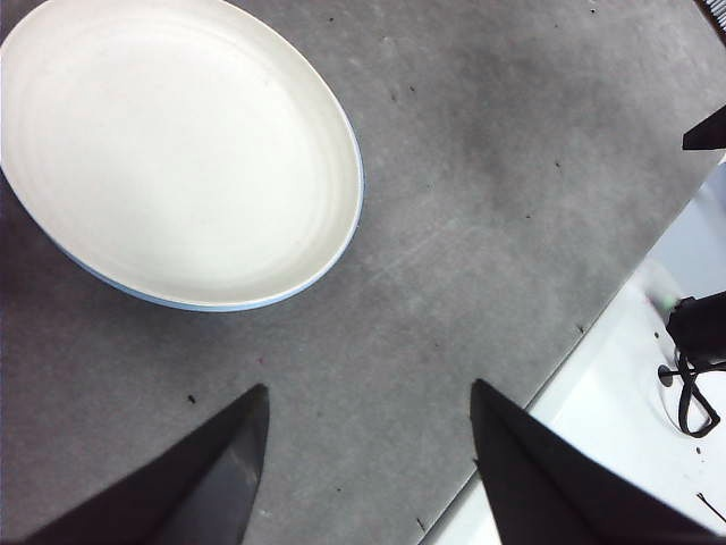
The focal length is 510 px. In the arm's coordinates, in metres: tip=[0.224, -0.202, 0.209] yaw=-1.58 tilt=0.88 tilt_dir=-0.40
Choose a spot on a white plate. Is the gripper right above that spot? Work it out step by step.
White plate: at (171, 149)
Where the gripper would land: (226, 463)
Error right in the image: about -0.057 m
Error up in the image: about 0.173 m
Image right, in the arm's axes = (cos(yaw), sin(yaw)) = (cos(-1.58), sin(-1.58)) = (-0.009, -1.000)
Image up, in the arm's axes = (-sin(yaw), cos(yaw)) = (1.000, -0.009)
Move = error right * image right + error up * image up = -0.057 * (-0.009, -1.000) + 0.173 * (1.000, -0.009) = (0.174, 0.055) m
Target = tip + move = (0.224, -0.202) + (0.174, 0.055) = (0.398, -0.147) m
Distance to move = sqrt(0.174^2 + 0.055^2) = 0.182 m
Lined up (within 0.02 m)? 0.182 >= 0.02, so no
